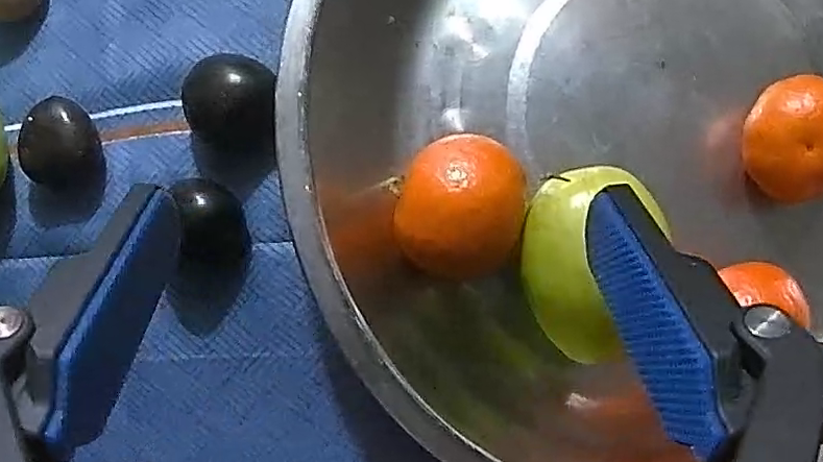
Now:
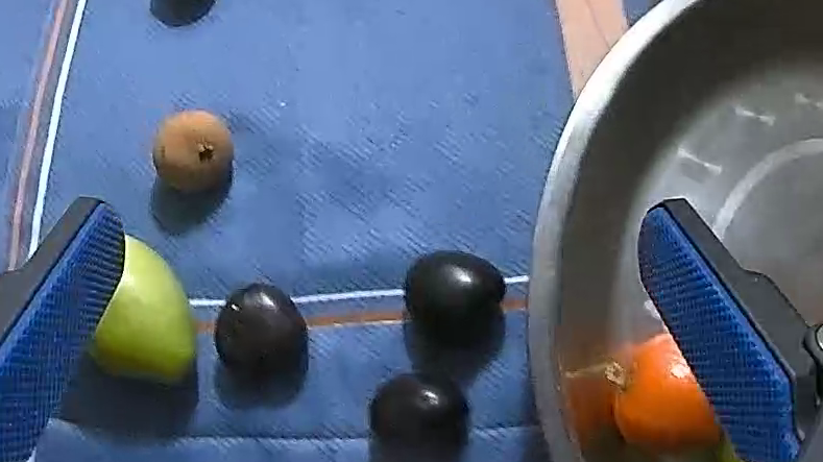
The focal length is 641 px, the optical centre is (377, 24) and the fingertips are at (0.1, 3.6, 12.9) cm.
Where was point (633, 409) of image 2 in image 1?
[409, 224]
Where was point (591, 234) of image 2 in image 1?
[361, 35]
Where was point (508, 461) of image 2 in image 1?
[293, 281]
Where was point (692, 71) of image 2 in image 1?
out of view
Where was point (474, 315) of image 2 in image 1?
[242, 114]
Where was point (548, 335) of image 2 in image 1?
[295, 130]
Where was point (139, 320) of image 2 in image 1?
out of view
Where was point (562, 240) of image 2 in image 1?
[315, 33]
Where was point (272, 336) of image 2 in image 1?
[65, 147]
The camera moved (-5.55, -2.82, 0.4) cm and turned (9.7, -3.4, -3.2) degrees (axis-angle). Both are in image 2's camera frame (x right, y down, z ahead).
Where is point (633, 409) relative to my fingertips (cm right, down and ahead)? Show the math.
Match in image 1: (409, 224)
Lens distortion: too large to triangulate
Depth ≈ 13.5 cm
Right of the camera ≈ 6.7 cm
Down from the camera ≈ 10.0 cm
From the fingertips = (right, down, depth) − fingertips = (6.7, 10.0, 13.5) − (0.1, 3.6, 12.9) = (6.6, 6.4, 0.6) cm
Would closing now pinch that exact spot? no
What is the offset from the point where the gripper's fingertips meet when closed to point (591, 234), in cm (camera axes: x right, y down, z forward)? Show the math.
Match in image 1: (361, 35)
Lens distortion: too large to triangulate
Depth ≈ 17.1 cm
Right of the camera ≈ 6.2 cm
Down from the camera ≈ 6.1 cm
From the fingertips = (right, down, depth) − fingertips = (6.2, 6.1, 17.1) − (0.1, 3.6, 12.9) = (6.1, 2.5, 4.2) cm
Would closing now pinch that exact spot? no
